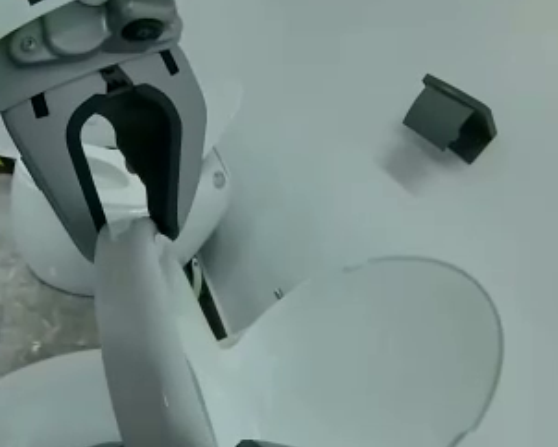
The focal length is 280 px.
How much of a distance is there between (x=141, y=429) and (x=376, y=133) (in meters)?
0.889

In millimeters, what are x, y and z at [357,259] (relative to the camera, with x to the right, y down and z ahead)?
(211, 90, 764)

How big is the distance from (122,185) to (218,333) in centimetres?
67.0

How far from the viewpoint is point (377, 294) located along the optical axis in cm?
42.3

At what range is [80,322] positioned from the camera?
2.359ft

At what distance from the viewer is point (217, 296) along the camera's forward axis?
1102 mm

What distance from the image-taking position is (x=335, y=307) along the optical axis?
17.63 inches

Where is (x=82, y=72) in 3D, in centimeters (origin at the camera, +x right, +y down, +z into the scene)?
(-7.7, -7.1, 10.0)

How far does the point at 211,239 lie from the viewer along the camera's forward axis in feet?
4.043

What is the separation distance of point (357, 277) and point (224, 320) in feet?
2.415

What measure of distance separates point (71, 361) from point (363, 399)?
451 mm

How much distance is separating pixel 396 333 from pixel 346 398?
0.120 m

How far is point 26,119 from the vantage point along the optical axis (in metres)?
0.086

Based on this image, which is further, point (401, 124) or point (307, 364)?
point (401, 124)

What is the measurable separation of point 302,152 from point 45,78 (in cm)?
94.5

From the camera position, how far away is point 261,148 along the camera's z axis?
1150 millimetres

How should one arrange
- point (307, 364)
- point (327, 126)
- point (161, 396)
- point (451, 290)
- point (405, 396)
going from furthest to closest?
1. point (327, 126)
2. point (307, 364)
3. point (451, 290)
4. point (405, 396)
5. point (161, 396)

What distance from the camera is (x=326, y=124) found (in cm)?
96.2

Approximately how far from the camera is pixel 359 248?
0.773m

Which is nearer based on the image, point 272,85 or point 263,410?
point 263,410

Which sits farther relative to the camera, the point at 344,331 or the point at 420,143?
the point at 420,143

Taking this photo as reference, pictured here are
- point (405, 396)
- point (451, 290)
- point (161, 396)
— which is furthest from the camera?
point (451, 290)

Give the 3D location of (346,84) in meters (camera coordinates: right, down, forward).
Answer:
(0.230, -0.455, 0.944)
